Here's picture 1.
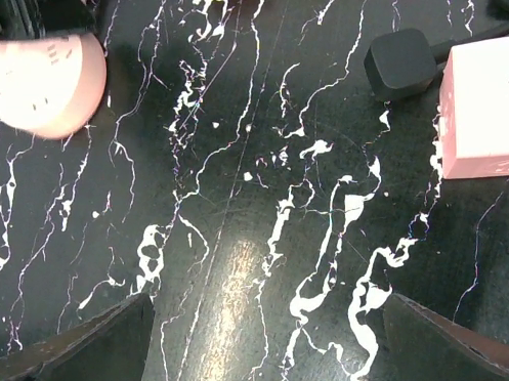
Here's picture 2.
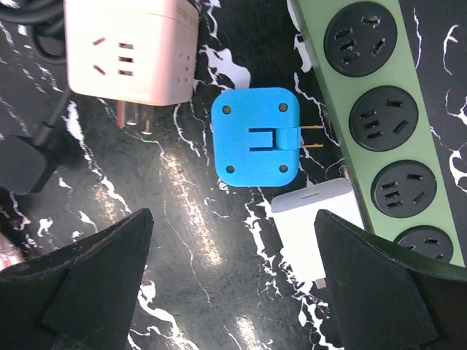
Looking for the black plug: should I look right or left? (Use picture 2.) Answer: Left
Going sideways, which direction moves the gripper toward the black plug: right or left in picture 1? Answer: Right
